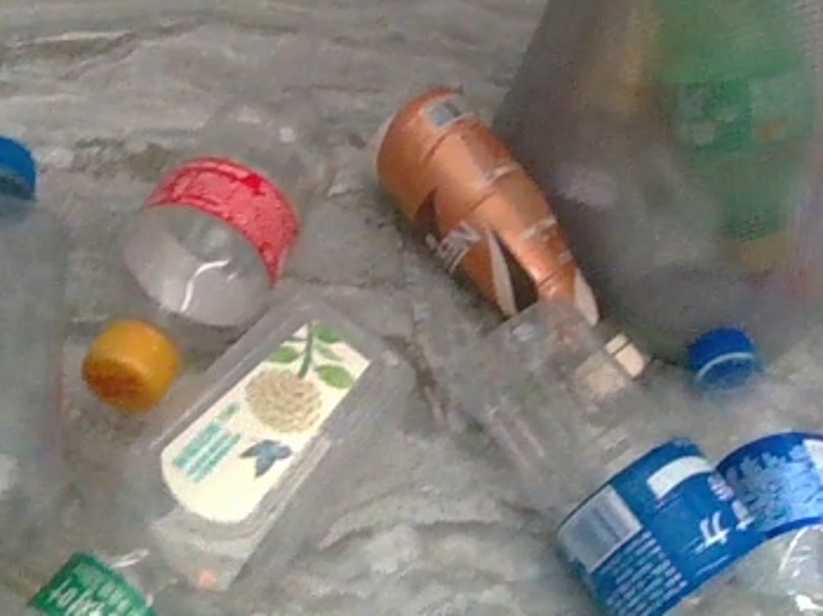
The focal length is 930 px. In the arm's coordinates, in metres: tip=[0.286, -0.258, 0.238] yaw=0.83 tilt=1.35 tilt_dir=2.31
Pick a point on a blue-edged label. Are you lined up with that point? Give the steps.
Blue-edged label: pixel (661, 527)
Where the gripper would land if it went straight down: below the image
Offset right in the image ≈ 0.155 m
Offset up in the image ≈ 0.124 m
Image right, in the arm's axes = (cos(yaw), sin(yaw)) = (cos(0.83), sin(0.83)) = (0.675, 0.738)
Image up, in the arm's axes = (-sin(yaw), cos(yaw)) = (-0.738, 0.675)
Move = offset right × image right + offset up × image up = 0.155 × (0.675, 0.738) + 0.124 × (-0.738, 0.675) = (0.013, 0.198) m
Goal = tip + move = (0.286, -0.258) + (0.013, 0.198) = (0.299, -0.060) m
Distance to move = √(0.013² + 0.198²) = 0.198 m
Lined up (within 0.02 m)? 0.198 ≥ 0.02, so no
